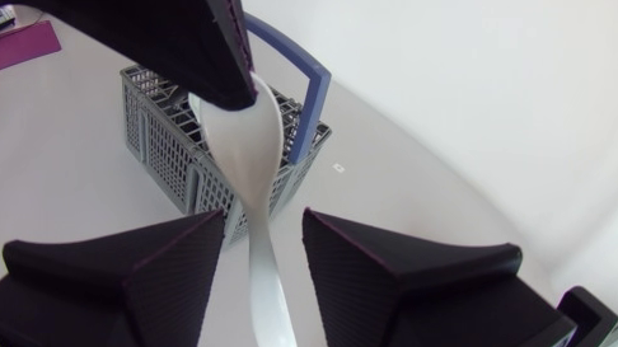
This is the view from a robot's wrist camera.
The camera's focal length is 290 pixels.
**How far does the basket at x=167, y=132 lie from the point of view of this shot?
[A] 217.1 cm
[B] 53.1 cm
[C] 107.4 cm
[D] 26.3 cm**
D

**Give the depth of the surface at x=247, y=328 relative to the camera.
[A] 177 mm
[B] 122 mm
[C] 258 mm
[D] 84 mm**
C

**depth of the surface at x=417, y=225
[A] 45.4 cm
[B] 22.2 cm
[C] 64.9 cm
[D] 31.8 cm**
A

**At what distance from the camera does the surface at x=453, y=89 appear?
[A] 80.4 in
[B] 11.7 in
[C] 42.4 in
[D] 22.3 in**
D

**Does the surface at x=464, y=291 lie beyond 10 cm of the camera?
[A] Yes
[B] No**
B

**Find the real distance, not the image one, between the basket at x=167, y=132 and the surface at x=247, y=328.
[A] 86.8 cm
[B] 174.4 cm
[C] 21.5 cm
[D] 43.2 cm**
C

